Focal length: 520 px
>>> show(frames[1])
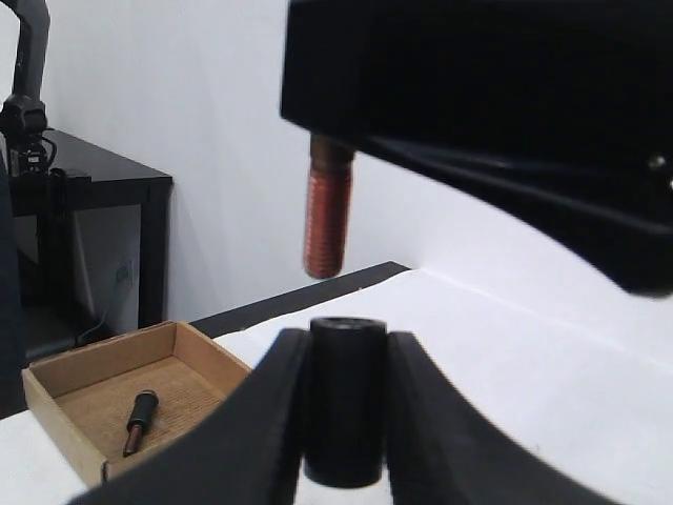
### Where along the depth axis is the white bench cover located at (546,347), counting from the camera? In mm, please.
680 millimeters

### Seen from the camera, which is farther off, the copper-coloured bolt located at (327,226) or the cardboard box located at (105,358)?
The cardboard box

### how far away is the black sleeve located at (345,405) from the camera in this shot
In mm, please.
104 millimeters

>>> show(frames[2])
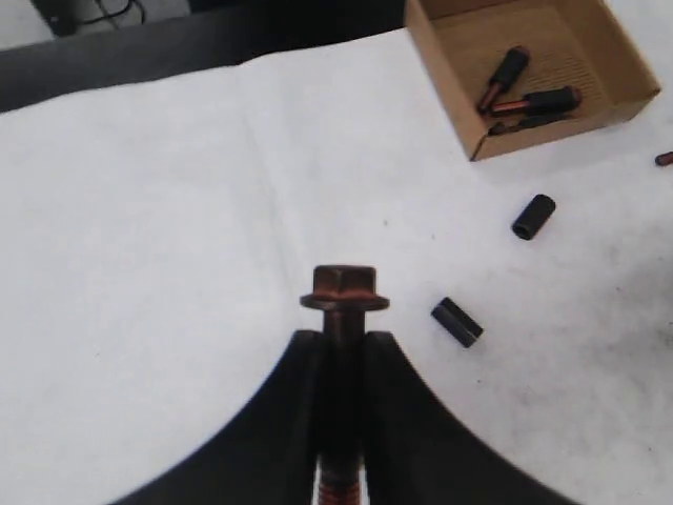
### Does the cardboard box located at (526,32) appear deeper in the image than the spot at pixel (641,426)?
Yes

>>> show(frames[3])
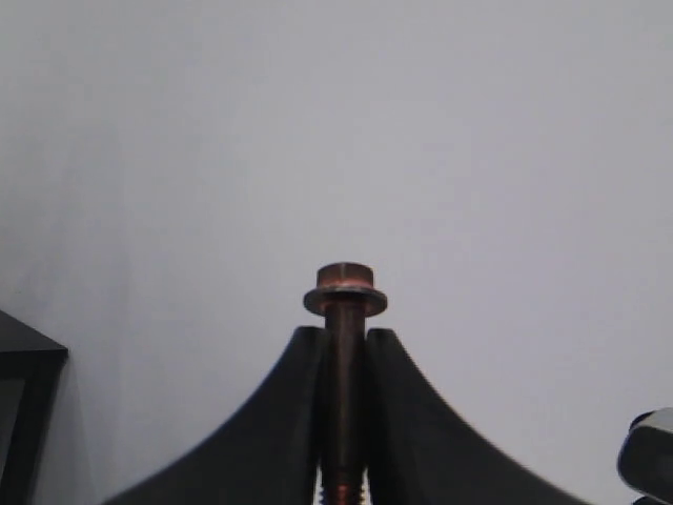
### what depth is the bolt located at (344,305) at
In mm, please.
122 millimeters

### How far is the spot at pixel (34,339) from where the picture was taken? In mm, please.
1356 millimeters

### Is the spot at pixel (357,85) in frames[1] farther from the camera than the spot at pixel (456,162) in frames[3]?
No

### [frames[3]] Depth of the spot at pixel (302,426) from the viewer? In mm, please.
80 millimeters

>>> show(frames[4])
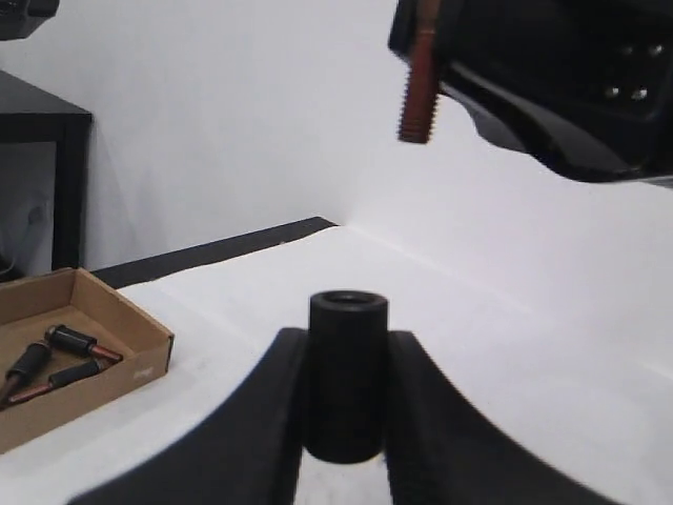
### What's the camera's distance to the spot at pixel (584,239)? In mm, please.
695 millimeters

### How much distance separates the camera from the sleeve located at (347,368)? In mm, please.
105 millimeters

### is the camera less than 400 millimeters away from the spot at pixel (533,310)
No

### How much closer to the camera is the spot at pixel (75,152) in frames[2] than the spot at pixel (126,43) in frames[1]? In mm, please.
1060 millimeters

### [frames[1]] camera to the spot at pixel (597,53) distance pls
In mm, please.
76 millimeters

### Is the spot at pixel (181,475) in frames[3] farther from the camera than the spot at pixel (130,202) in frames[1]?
No

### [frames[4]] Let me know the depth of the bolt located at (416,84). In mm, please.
129 millimeters

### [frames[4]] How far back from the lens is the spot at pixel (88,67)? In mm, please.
1299 millimeters

